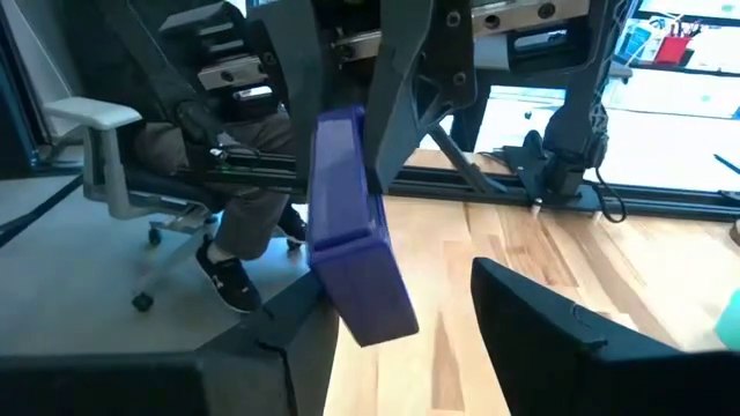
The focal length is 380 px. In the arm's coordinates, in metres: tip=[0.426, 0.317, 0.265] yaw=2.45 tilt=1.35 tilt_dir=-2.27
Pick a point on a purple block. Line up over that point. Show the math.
Purple block: pixel (353, 261)
Where the gripper would land: below the image
Error right in the image ≈ -0.016 m
Error up in the image ≈ -0.023 m, after correcting for the viewing angle (in raw pixels, the point is above the landing spot)
Image right, in the arm's axes = (cos(yaw), sin(yaw)) = (cos(2.45), sin(2.45)) = (-0.770, 0.638)
Image up, in the arm's axes = (-sin(yaw), cos(yaw)) = (-0.638, -0.770)
Move = error right × image right + error up × image up = -0.016 × (-0.770, 0.638) + (-0.023) × (-0.638, -0.770) = (0.027, 0.008) m
Target = tip + move = (0.426, 0.317) + (0.027, 0.008) = (0.453, 0.325) m
Distance to move = √(0.027² + 0.008²) = 0.028 m
Already lined up (within 0.02 m)? 0.028 ≥ 0.02, so no
